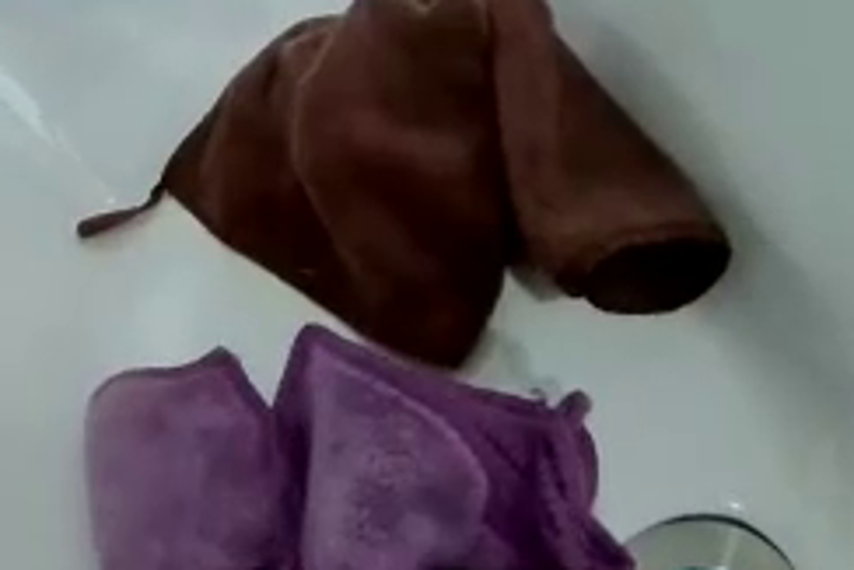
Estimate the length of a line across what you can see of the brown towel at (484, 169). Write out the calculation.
Physical size ≈ 10.9 cm
Edge pixels: (316, 303), (596, 82)
Size in pixels = √((596 - 316)² + (303 - 82)²) = 357 px
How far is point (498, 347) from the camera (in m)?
0.149
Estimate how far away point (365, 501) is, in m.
0.097
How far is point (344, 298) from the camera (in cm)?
16.6
